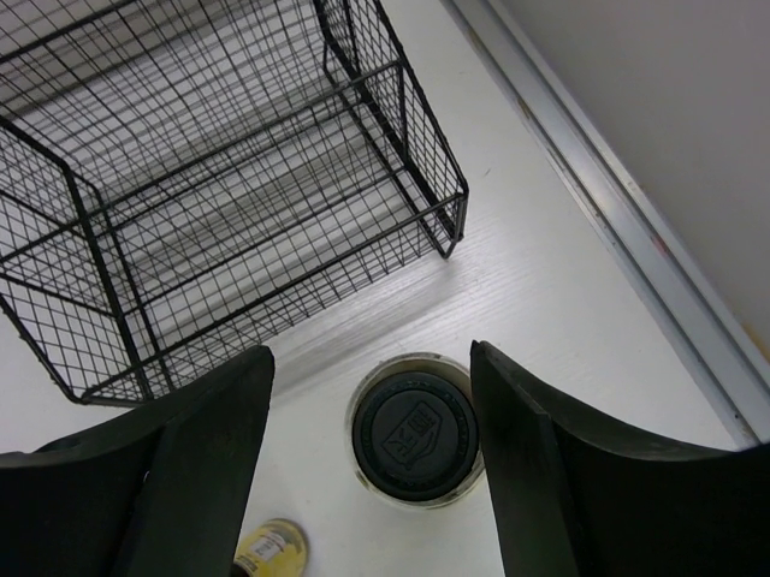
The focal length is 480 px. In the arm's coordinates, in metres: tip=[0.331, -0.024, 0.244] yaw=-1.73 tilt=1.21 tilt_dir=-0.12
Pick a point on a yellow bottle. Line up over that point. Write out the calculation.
Yellow bottle: pixel (273, 552)
Spot straight below the gripper: (411, 411)
Error right in the image ≈ -0.081 m
Error up in the image ≈ -0.086 m
Image right, in the arm's axes = (cos(yaw), sin(yaw)) = (cos(-1.73), sin(-1.73)) = (-0.159, -0.987)
Image up, in the arm's axes = (-sin(yaw), cos(yaw)) = (0.987, -0.159)
Move = error right * image right + error up * image up = -0.081 * (-0.159, -0.987) + (-0.086) * (0.987, -0.159) = (-0.072, 0.094) m
Target = tip + move = (0.331, -0.024) + (-0.072, 0.094) = (0.259, 0.070) m
Distance to move = sqrt((-0.072)^2 + 0.094^2) = 0.118 m
Already lined up (within 0.02 m)? 0.118 >= 0.02, so no
